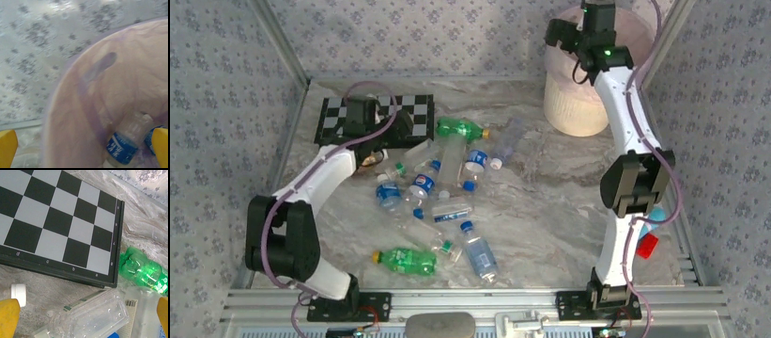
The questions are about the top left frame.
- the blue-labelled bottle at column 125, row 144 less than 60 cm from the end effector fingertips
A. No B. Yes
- B
